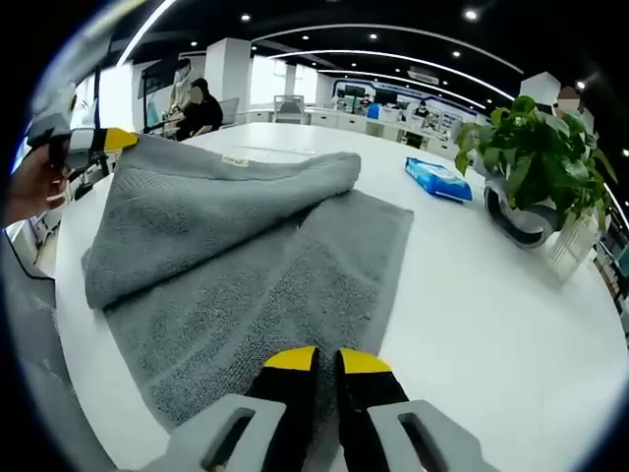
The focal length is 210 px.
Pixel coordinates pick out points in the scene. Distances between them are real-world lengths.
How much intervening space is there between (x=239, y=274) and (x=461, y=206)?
401mm

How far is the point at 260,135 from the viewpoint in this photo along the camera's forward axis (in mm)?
661

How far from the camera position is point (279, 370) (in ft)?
0.262

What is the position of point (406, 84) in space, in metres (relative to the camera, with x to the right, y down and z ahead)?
(2.179, -4.397, 3.809)

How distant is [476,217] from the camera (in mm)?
307

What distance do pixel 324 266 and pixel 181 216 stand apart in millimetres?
128

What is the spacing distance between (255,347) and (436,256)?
0.655 ft

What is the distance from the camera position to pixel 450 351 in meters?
0.119

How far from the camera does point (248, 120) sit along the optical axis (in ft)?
8.944

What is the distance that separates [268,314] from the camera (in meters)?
0.119

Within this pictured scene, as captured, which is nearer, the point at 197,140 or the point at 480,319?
the point at 480,319

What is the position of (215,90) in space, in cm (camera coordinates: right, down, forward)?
(-197.7, -294.3, 256.7)

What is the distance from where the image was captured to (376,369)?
82 mm

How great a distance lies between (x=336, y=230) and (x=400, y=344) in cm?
11.6

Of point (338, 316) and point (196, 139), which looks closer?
point (338, 316)

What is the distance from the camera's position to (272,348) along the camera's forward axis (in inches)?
4.12

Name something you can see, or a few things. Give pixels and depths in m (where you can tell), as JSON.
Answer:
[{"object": "potted plant", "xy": [526, 157]}, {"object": "white table", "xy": [491, 295], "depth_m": 0.164}, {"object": "grey towel", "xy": [246, 265], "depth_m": 0.158}]

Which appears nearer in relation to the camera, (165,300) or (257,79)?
(165,300)
